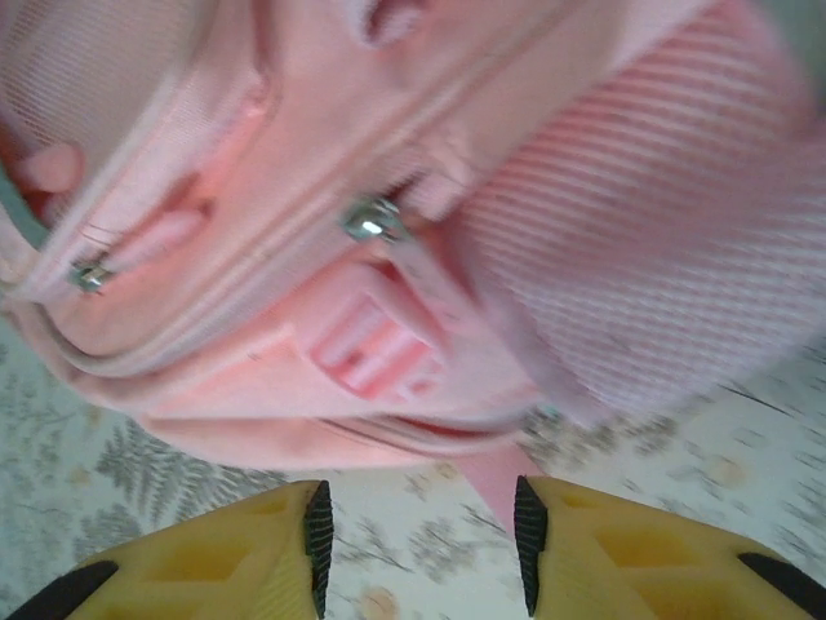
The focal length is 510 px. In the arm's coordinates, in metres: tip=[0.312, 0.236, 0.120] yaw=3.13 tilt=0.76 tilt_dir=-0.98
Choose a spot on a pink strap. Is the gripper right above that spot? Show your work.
Pink strap: pixel (497, 481)
Where the gripper would land: (556, 445)
Error right in the image ≈ -0.024 m
Error up in the image ≈ -0.014 m
Image right, in the arm's axes = (cos(yaw), sin(yaw)) = (cos(3.13), sin(3.13)) = (-1.000, 0.012)
Image up, in the arm's axes = (-sin(yaw), cos(yaw)) = (-0.012, -1.000)
Move = error right × image right + error up × image up = -0.024 × (-1.000, 0.012) + (-0.014) × (-0.012, -1.000) = (0.024, 0.014) m
New position = tip + move = (0.312, 0.236) + (0.024, 0.014) = (0.336, 0.250) m
Distance to move = √(0.024² + 0.014²) = 0.028 m
Lined up (within 0.02 m)? 0.028 ≥ 0.02, so no
